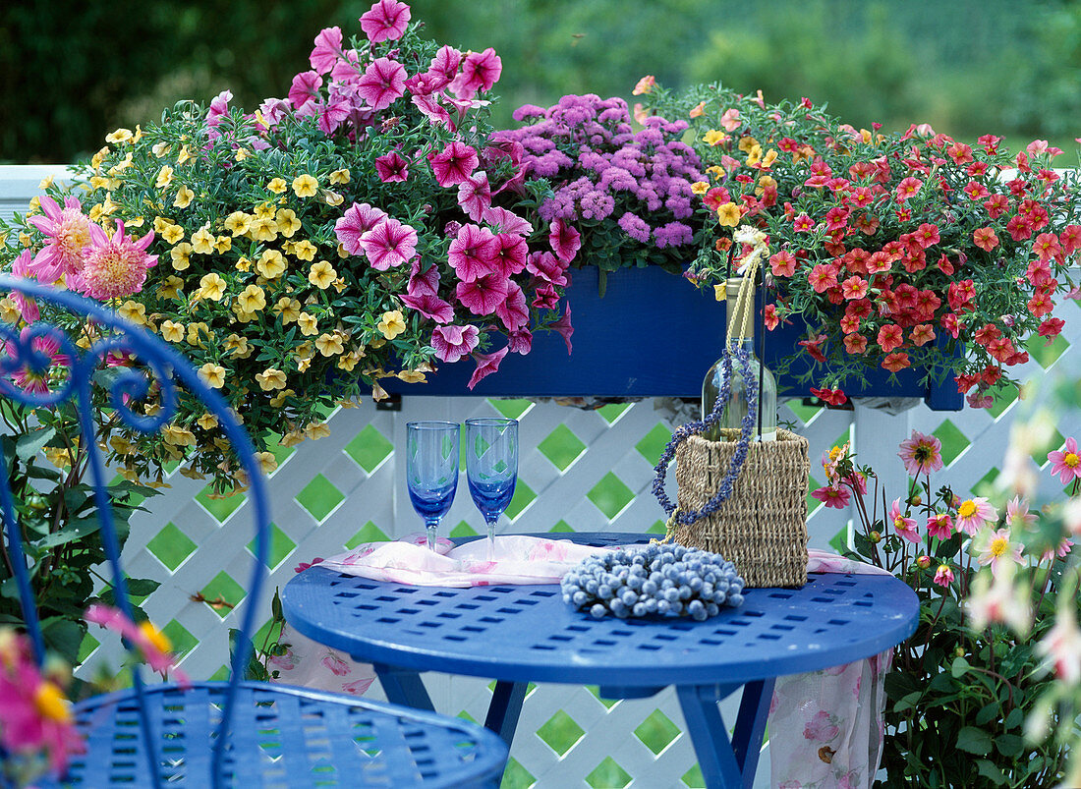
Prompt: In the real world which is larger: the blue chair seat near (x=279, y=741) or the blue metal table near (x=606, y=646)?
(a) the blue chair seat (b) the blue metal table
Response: b

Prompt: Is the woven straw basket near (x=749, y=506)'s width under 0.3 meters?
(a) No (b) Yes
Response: b

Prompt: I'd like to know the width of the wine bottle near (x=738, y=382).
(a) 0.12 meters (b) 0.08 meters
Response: b

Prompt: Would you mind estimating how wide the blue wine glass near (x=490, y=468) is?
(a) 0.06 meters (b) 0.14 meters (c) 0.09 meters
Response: a

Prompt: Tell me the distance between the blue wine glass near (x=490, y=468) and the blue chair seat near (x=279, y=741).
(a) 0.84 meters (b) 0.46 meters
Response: b

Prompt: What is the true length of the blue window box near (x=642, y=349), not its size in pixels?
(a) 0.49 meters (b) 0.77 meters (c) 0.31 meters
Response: b

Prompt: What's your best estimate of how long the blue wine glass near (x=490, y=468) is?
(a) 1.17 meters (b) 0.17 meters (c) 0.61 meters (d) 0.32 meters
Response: b

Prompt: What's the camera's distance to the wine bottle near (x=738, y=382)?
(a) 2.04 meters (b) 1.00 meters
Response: a

